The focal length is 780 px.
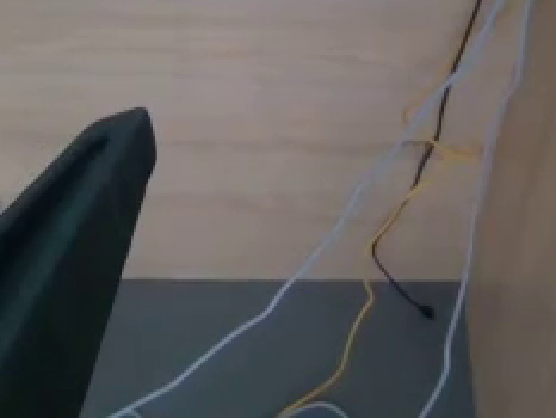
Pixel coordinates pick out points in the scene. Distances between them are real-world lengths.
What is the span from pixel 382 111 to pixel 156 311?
50.5 centimetres

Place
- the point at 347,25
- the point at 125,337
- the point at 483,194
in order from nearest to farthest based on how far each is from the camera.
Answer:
the point at 347,25, the point at 483,194, the point at 125,337

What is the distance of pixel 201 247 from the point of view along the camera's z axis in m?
1.274

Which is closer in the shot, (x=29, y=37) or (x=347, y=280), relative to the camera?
(x=29, y=37)

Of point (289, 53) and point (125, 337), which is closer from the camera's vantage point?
point (289, 53)

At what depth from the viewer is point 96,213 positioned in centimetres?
11.4

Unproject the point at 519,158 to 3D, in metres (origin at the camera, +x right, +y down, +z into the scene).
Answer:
(0.286, -0.059, 0.918)

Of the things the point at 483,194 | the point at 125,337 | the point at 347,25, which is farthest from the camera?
the point at 125,337

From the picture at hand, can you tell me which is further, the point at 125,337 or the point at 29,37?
the point at 125,337

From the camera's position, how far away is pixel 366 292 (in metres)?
1.282

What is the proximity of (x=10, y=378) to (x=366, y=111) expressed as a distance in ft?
3.156

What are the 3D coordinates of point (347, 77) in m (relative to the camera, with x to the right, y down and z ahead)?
(0.088, -0.163, 0.989)

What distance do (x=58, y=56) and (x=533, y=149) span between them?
22.57 inches

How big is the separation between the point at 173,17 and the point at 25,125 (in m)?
0.279

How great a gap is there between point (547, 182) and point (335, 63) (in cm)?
30.9

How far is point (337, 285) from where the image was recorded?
129.3 centimetres

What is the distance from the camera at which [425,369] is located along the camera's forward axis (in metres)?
1.203

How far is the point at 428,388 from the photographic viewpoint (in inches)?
46.68

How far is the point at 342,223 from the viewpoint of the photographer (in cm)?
119.8

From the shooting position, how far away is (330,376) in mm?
1208

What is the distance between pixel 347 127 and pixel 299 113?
0.217 ft

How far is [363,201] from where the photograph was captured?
116.1cm

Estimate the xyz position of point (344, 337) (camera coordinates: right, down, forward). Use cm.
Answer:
(10.6, 19.6, 123.9)
